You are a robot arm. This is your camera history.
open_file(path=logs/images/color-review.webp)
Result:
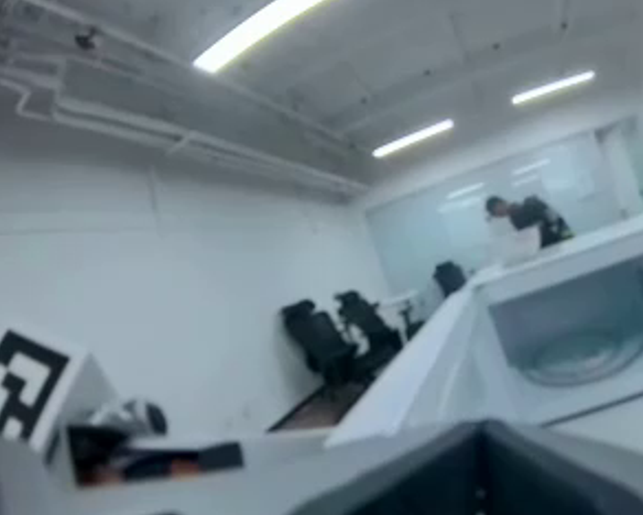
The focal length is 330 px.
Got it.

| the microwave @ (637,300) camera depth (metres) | 0.4 |
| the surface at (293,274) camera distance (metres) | 4.5 |
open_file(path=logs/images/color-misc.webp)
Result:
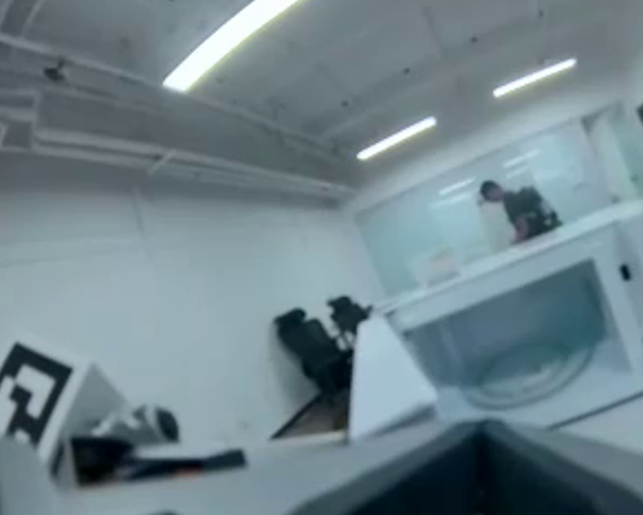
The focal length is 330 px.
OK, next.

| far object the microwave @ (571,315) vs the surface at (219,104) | surface at (219,104) |
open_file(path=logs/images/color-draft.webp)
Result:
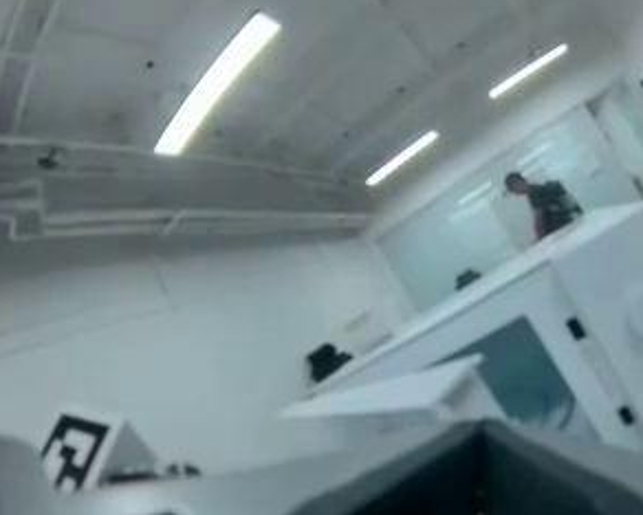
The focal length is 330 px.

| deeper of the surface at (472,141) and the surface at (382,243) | surface at (382,243) |
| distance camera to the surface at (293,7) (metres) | 2.8 |
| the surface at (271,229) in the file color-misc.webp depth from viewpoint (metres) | 4.7 |
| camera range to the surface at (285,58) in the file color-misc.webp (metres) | 3.8 |
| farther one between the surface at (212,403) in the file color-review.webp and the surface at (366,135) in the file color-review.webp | surface at (366,135) in the file color-review.webp |
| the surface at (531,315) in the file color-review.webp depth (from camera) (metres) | 0.6 |
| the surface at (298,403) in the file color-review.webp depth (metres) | 3.7 |
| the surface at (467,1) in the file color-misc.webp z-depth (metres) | 3.2 |
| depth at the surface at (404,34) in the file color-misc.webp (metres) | 3.7 |
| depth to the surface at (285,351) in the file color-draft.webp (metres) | 3.9 |
